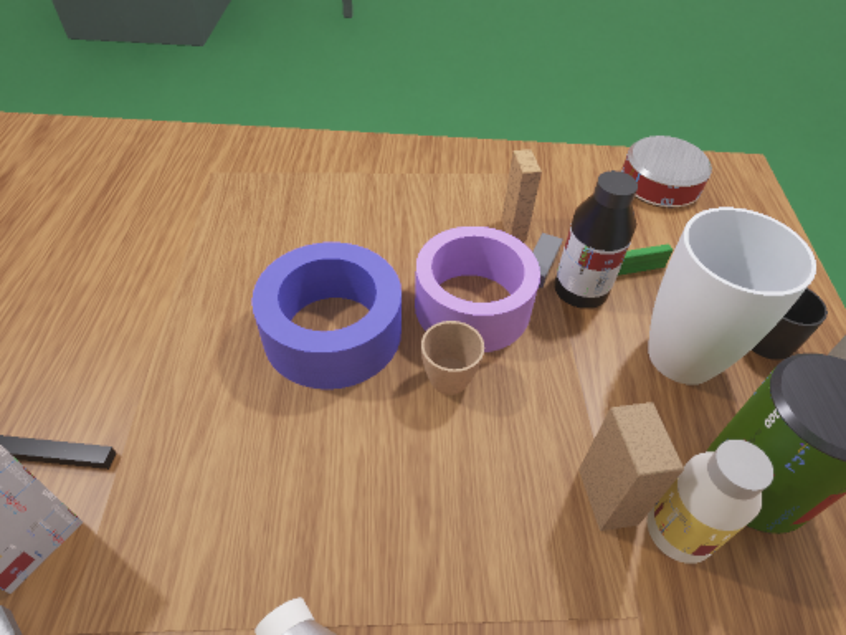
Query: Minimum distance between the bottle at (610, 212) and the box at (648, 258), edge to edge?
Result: Roughly 5 mm.
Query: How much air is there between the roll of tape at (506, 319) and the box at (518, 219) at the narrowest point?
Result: Roughly 41 mm.
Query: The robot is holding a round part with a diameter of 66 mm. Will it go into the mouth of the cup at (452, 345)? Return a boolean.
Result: False
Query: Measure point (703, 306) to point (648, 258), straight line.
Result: Roughly 151 mm.
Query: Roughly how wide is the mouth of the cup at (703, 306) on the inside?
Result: Roughly 79 mm.
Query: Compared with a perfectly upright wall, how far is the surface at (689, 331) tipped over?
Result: Roughly 5 deg.
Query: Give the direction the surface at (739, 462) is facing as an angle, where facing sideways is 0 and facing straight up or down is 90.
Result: Roughly 90 deg.
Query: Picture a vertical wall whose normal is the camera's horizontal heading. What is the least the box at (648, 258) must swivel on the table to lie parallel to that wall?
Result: Roughly 14 deg.
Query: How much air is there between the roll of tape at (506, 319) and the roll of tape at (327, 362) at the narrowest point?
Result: Roughly 15 mm.
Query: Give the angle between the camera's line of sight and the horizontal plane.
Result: Roughly 50 deg.
